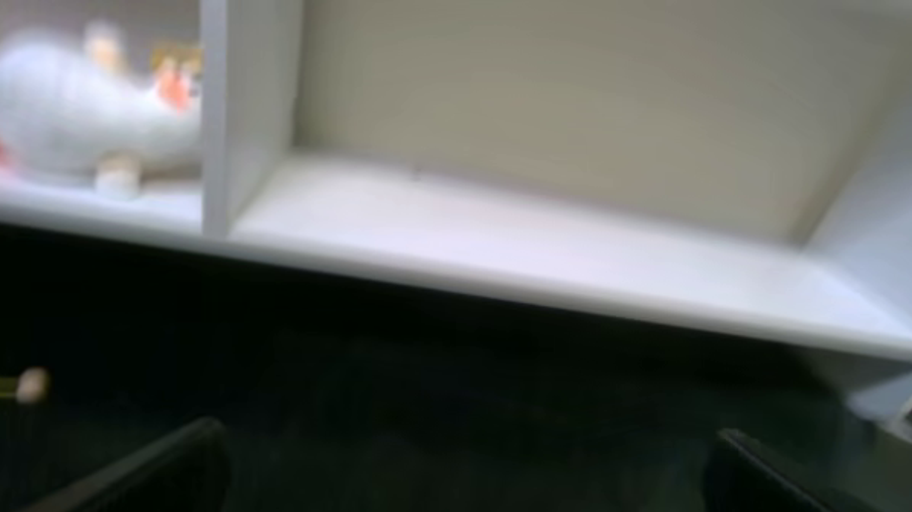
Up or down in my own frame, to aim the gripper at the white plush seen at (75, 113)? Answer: It's up.
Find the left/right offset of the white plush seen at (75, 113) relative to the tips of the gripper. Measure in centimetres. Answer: 22.5 centimetres left, more or less.
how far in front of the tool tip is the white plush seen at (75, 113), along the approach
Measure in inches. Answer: 8.4 inches in the pointing direction.
